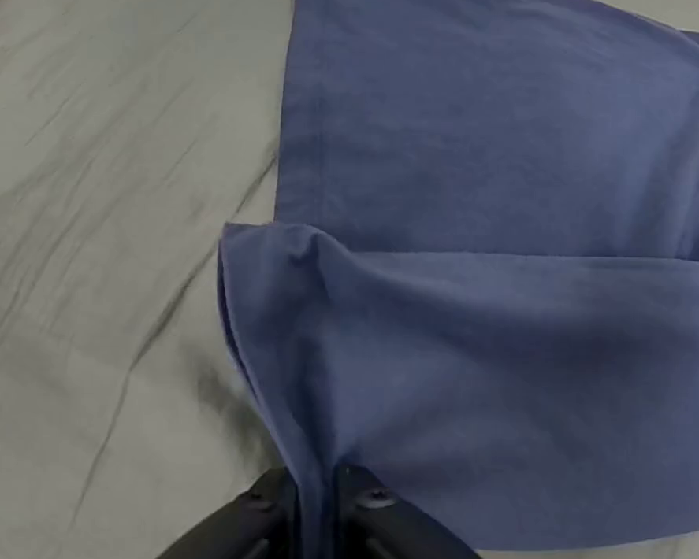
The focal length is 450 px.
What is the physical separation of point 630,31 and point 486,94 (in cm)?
18.5

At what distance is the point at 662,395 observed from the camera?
0.489 feet

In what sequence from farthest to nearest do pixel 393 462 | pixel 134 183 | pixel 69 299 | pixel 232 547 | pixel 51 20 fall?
pixel 51 20 → pixel 134 183 → pixel 69 299 → pixel 393 462 → pixel 232 547

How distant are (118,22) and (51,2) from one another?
0.326 feet

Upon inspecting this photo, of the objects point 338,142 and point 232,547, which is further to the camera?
point 338,142

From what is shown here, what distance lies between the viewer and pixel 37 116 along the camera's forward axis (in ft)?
0.66

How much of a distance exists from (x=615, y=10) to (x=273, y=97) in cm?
30.2

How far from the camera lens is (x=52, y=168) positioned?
18.6cm

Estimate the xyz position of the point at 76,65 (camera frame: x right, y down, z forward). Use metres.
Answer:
(-0.165, -0.133, 0.221)

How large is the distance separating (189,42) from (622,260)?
0.25 metres

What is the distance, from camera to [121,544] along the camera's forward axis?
0.12 meters

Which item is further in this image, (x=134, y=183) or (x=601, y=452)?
(x=134, y=183)

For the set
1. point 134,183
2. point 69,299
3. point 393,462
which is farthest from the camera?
point 134,183

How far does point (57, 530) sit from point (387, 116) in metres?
0.22

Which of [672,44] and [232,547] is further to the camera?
[672,44]

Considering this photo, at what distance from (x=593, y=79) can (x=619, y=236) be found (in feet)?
0.39

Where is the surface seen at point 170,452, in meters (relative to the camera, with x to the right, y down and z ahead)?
(-0.059, 0.058, 0.135)

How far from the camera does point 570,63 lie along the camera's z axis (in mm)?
241

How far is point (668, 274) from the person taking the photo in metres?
0.16

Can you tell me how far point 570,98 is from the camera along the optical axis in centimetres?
22.5

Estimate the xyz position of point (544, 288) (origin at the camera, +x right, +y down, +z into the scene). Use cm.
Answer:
(7.5, 0.3, 16.3)

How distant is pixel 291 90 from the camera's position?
0.21 metres

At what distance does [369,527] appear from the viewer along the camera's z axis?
0.07 meters
